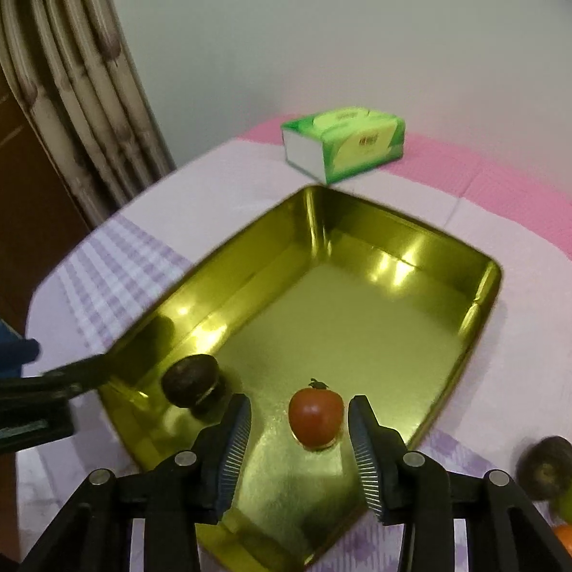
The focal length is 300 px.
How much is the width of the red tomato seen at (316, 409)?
The red tomato seen at (316, 409) is roughly 3.2 cm across.

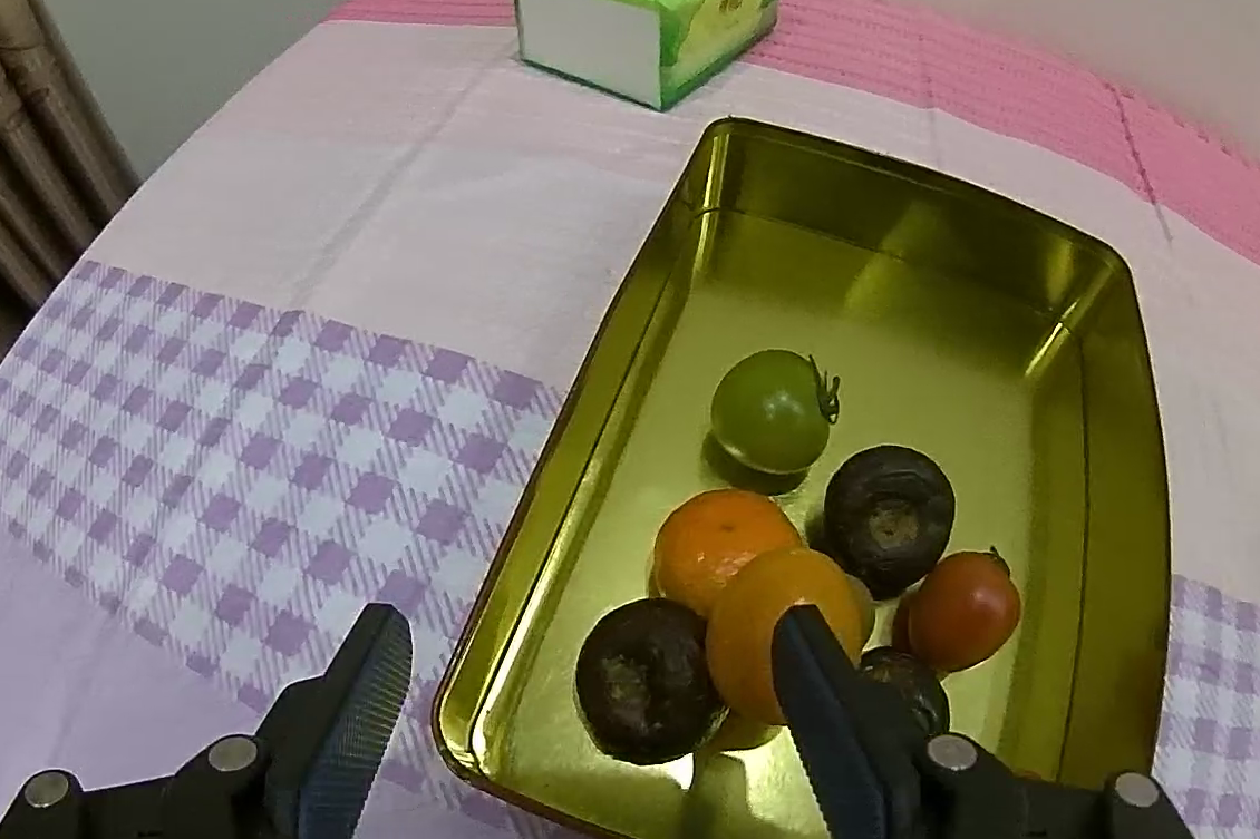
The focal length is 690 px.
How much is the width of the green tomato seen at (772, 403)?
The green tomato seen at (772, 403) is roughly 3.5 cm across.

